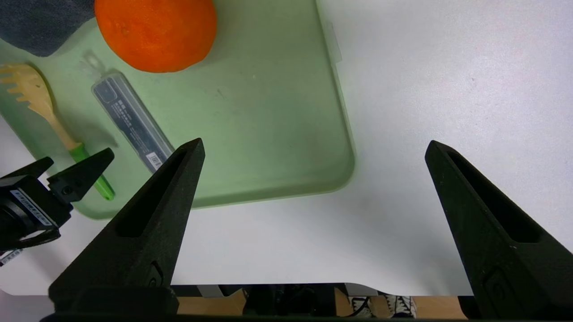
Measured in 3D, the distance from point (176, 90) to point (280, 82) is 0.103 meters.
From the viewpoint of this photo, point (395, 231) is 0.295 meters away.
The distance separating point (108, 124) and point (326, 258) is roughly 0.286 meters.
The difference in camera distance, point (176, 90) minus point (471, 147), is 0.038 meters.
In camera coordinates, point (108, 124) has a depth of 0.315 meters.
